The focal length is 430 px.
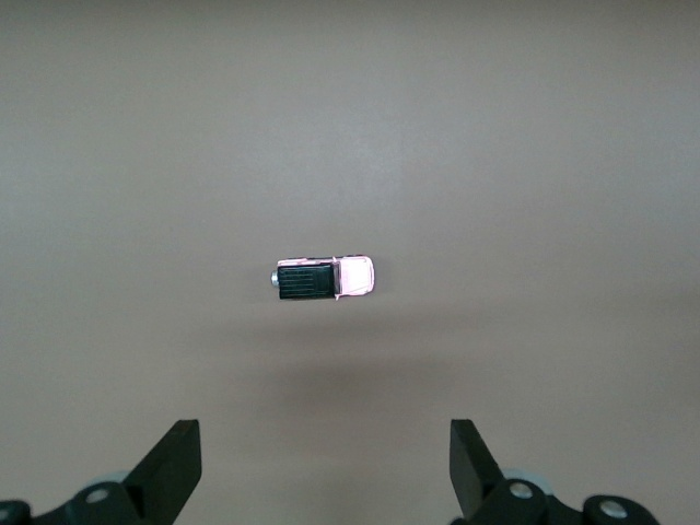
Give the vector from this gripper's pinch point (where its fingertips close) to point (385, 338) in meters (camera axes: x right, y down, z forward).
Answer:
(0.055, 0.036, 0.422)

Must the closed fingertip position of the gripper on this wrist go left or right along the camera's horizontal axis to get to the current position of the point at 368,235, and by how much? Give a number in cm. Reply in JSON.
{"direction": "right", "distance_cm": 3.0}

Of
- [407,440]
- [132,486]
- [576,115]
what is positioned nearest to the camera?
[132,486]

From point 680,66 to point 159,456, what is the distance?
0.707 m

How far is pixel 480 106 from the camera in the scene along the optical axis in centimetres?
55.0

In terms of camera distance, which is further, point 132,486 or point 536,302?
point 536,302

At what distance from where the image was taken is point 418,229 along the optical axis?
56.9 cm

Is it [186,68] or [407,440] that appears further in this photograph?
[407,440]

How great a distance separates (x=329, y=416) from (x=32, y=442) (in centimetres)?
43.4

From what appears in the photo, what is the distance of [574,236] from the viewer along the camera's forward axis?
0.567m

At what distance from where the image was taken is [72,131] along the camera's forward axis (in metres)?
0.561

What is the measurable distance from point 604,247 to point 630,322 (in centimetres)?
11.1

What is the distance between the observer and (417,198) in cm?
56.5

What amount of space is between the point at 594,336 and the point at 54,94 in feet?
2.618

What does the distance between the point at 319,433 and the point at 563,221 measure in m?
0.446

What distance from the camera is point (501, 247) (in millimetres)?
570

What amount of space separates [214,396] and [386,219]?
0.346m

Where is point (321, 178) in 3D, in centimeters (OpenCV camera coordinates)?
(-4.3, -11.7, 56.4)

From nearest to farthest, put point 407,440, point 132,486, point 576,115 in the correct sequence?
1. point 132,486
2. point 576,115
3. point 407,440

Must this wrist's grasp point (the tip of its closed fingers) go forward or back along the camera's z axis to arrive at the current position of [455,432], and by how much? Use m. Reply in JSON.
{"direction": "back", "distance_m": 0.025}

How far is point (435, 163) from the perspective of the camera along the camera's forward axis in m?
0.559

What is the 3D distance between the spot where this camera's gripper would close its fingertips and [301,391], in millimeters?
451

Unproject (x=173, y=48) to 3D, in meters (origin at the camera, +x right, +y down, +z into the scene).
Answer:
(-0.234, -0.285, 0.547)

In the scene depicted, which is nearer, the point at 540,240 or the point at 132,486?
the point at 132,486

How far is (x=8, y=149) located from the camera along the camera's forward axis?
565 mm

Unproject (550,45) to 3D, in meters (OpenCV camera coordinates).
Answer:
(0.254, -0.285, 0.540)

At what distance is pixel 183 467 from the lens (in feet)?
0.448
